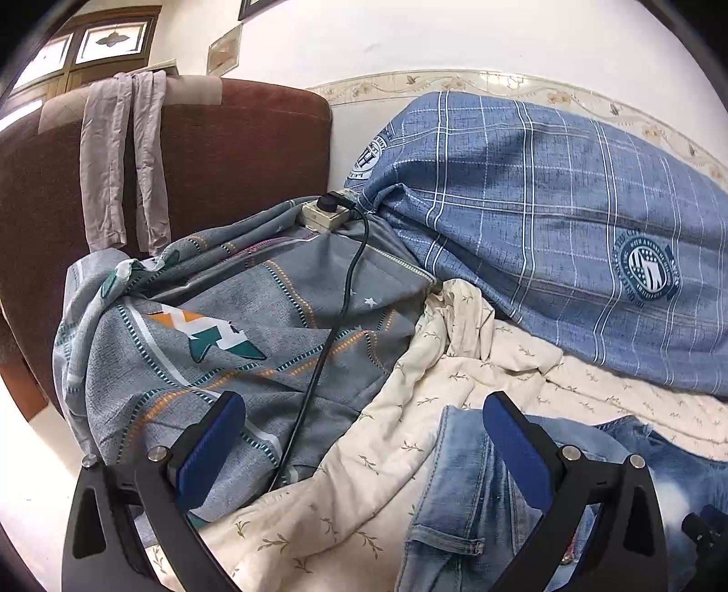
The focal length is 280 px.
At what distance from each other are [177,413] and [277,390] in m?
0.086

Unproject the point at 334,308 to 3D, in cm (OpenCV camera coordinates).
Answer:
(-2.9, -0.4, 29.3)

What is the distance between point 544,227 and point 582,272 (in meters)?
0.100

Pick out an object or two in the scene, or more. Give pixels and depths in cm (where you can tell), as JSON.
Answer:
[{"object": "draped grey cloth", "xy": [103, 159]}, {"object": "black cable", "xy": [319, 364]}, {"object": "quilt", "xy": [364, 456], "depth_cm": 21.9}, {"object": "brown headboard", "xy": [228, 150], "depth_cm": 51.2}, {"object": "socket block", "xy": [323, 214], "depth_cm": 43.7}, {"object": "grey patterned sheet", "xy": [228, 328], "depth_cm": 22.1}]

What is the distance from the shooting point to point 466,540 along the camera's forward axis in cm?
12.6

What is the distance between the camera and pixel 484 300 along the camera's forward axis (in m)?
0.380

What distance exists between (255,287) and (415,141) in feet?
1.233

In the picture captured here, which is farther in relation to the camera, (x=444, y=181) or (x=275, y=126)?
(x=275, y=126)

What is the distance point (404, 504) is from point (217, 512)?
0.147 metres

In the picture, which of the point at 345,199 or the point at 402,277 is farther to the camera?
the point at 345,199

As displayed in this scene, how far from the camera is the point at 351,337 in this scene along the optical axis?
0.277 m

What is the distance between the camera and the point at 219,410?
0.086 meters

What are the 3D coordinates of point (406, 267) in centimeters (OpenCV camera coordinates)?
(6.5, -6.7, 41.1)

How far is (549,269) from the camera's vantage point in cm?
32.9

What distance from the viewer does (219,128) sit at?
0.464 meters

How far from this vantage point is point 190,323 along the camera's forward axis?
7.94 inches

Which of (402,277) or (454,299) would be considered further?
(402,277)

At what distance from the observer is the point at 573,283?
0.314 m
